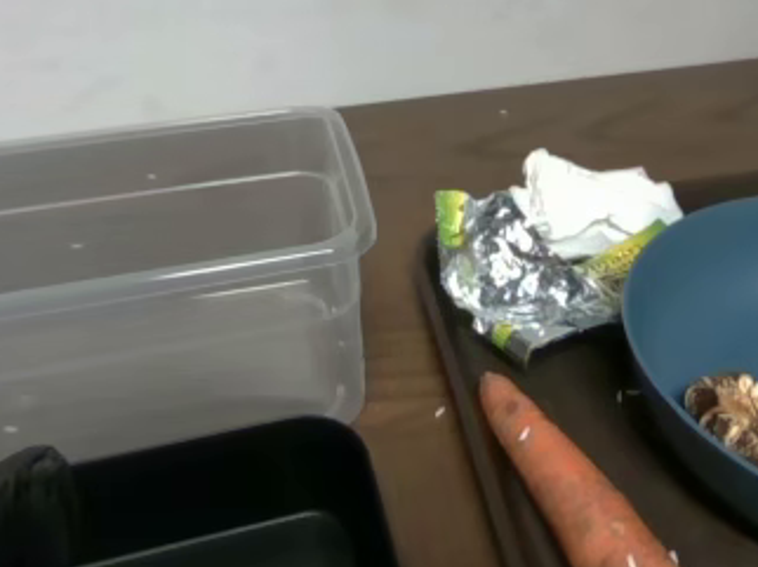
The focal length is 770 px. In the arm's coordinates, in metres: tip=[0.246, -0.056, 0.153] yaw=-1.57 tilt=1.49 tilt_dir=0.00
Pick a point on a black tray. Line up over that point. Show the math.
Black tray: at (234, 547)
Going straight down, the gripper lands: below the picture
Offset right in the picture ~ -0.076 m
Offset up in the picture ~ 0.108 m
Picture right, in the arm's axes = (cos(yaw), sin(yaw)) = (cos(-1.57), sin(-1.57)) = (0.001, -1.000)
Picture up, in the arm's axes = (-sin(yaw), cos(yaw)) = (1.000, 0.001)
Move = offset right * picture right + offset up * picture up = -0.076 * (0.001, -1.000) + 0.108 * (1.000, 0.001) = (0.108, 0.076) m
New position = tip + move = (0.246, -0.056) + (0.108, 0.076) = (0.354, 0.020) m
Distance to move = sqrt(0.108**2 + 0.076**2) = 0.132 m
Lined up before the move (within 0.02 m)? 0.132 >= 0.02, so no
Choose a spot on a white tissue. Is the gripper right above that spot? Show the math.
White tissue: at (589, 208)
Going straight down, the gripper lands: below the picture
Offset right in the picture ~ 0.078 m
Offset up in the picture ~ 0.298 m
Picture right, in the arm's axes = (cos(yaw), sin(yaw)) = (cos(-1.57), sin(-1.57)) = (0.001, -1.000)
Picture up, in the arm's axes = (-sin(yaw), cos(yaw)) = (1.000, 0.001)
Move = offset right * picture right + offset up * picture up = 0.078 * (0.001, -1.000) + 0.298 * (1.000, 0.001) = (0.298, -0.078) m
New position = tip + move = (0.246, -0.056) + (0.298, -0.078) = (0.544, -0.134) m
Distance to move = sqrt(0.298**2 + (-0.078)**2) = 0.308 m
Lined up (within 0.02 m)? 0.308 >= 0.02, so no
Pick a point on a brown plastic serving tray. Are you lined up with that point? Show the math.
Brown plastic serving tray: at (580, 377)
Going straight down, the gripper lands: below the picture
Offset right in the picture ~ 0.059 m
Offset up in the picture ~ 0.191 m
Picture right, in the arm's axes = (cos(yaw), sin(yaw)) = (cos(-1.57), sin(-1.57)) = (0.001, -1.000)
Picture up, in the arm's axes = (-sin(yaw), cos(yaw)) = (1.000, 0.001)
Move = offset right * picture right + offset up * picture up = 0.059 * (0.001, -1.000) + 0.191 * (1.000, 0.001) = (0.191, -0.059) m
New position = tip + move = (0.246, -0.056) + (0.191, -0.059) = (0.437, -0.115) m
Distance to move = sqrt(0.191**2 + (-0.059)**2) = 0.200 m
Lined up (within 0.02 m)? 0.200 >= 0.02, so no
